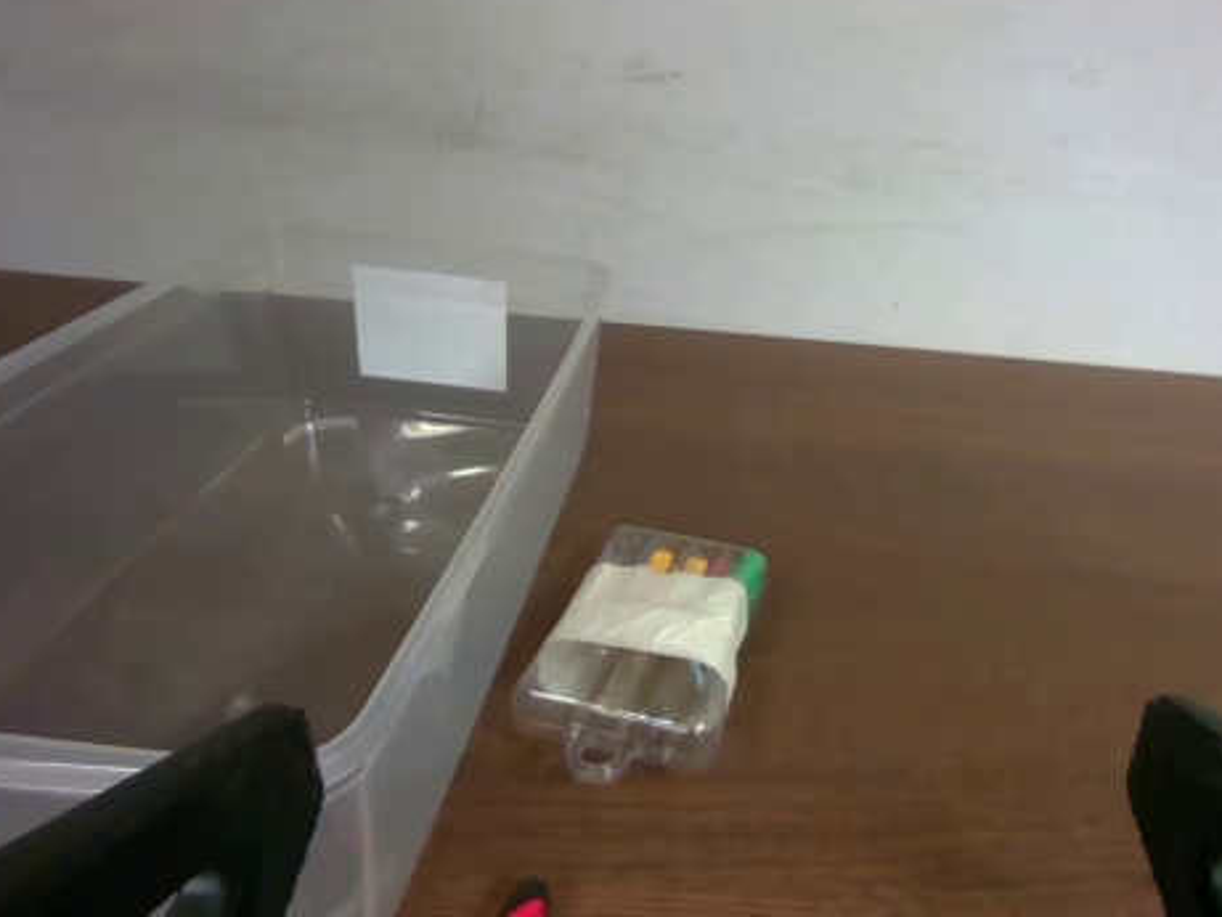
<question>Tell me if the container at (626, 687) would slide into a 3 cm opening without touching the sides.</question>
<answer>No.</answer>
